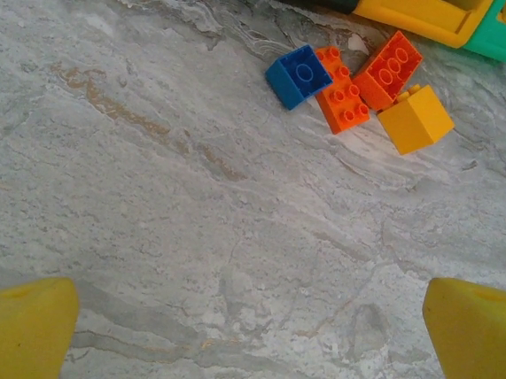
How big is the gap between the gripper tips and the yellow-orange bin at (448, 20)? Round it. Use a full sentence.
The Euclidean distance from the gripper fingertips to the yellow-orange bin at (448, 20) is 30 centimetres.
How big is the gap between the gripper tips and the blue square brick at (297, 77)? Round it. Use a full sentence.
The Euclidean distance from the gripper fingertips to the blue square brick at (297, 77) is 17 centimetres.
